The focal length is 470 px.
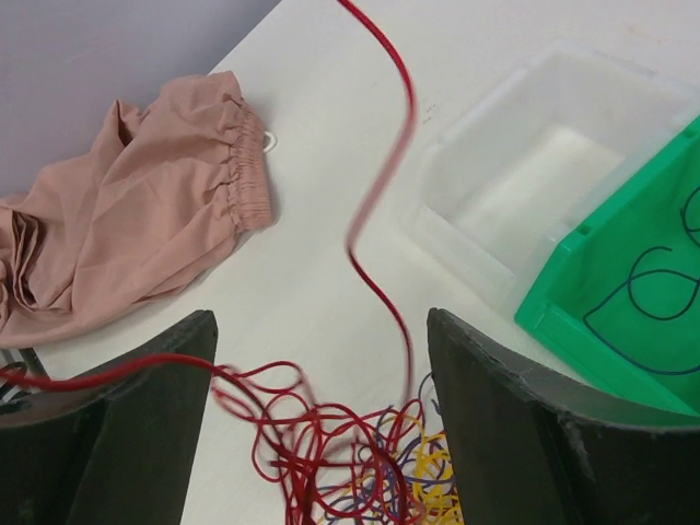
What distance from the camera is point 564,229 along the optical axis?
29.4 cm

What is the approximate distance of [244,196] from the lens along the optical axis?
469 mm

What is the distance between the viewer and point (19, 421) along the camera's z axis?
6.0 cm

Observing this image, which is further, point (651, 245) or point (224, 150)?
point (224, 150)

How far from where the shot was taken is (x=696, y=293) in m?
0.321

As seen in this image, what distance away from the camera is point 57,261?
19.95 inches

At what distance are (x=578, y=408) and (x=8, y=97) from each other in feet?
2.138

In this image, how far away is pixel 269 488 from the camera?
352 mm

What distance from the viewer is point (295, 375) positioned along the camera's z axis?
38.9cm

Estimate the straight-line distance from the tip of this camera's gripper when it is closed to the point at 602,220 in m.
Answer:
0.216

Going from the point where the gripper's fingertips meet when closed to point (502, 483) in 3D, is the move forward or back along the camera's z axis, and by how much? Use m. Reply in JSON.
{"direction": "back", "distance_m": 0.060}

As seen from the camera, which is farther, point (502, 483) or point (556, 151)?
point (556, 151)

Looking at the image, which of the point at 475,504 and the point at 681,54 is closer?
the point at 475,504

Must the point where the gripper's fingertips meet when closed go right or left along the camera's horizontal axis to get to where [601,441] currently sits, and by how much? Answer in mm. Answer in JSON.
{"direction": "right", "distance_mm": 40}

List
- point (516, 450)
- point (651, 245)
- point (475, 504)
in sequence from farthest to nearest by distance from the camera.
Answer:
1. point (651, 245)
2. point (475, 504)
3. point (516, 450)

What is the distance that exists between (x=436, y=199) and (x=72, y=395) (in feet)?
1.118

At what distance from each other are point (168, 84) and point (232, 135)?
3.91 inches

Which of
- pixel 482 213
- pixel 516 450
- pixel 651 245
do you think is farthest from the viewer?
pixel 482 213

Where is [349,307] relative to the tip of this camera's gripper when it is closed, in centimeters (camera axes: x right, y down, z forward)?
(0.9, 2.1, 25.4)

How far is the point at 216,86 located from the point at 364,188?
20.7cm

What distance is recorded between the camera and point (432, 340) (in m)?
0.144

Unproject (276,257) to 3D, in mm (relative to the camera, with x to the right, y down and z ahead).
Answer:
(-72, -5, 453)

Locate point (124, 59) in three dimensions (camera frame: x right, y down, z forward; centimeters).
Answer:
(-29.1, -26.1, 59.0)

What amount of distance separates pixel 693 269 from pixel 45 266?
605 millimetres

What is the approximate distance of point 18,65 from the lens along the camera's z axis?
1.674 feet

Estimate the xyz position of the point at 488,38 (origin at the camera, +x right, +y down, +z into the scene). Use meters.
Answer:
(0.144, -0.234, 0.502)
